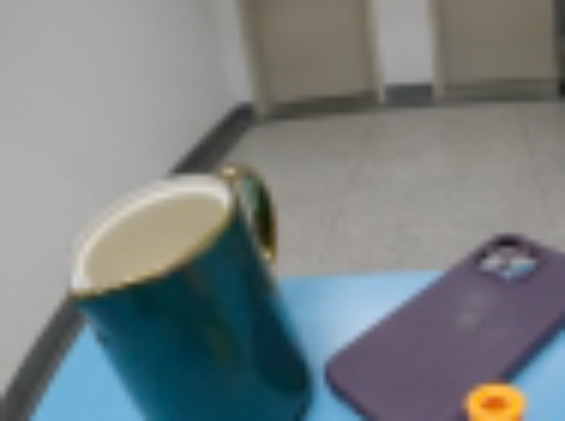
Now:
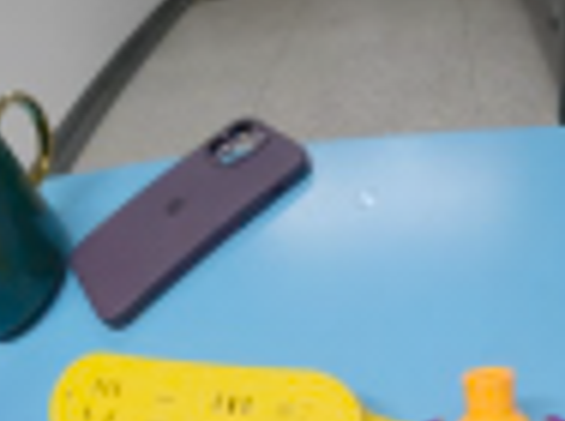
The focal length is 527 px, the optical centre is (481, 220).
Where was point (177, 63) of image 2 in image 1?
hidden
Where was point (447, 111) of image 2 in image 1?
hidden
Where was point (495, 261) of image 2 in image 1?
out of view
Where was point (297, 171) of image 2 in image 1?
out of view
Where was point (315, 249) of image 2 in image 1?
out of view
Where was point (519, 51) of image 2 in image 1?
out of view
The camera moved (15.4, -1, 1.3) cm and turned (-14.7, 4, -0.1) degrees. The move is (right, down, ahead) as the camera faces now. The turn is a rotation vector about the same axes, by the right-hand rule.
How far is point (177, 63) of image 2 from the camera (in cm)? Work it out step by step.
Same point in image 1: hidden, so can't triangulate
Depth by eye ≈ 230.1 cm
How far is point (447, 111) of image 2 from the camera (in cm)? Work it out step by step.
Same point in image 1: hidden, so can't triangulate
Depth by eye ≈ 187.4 cm
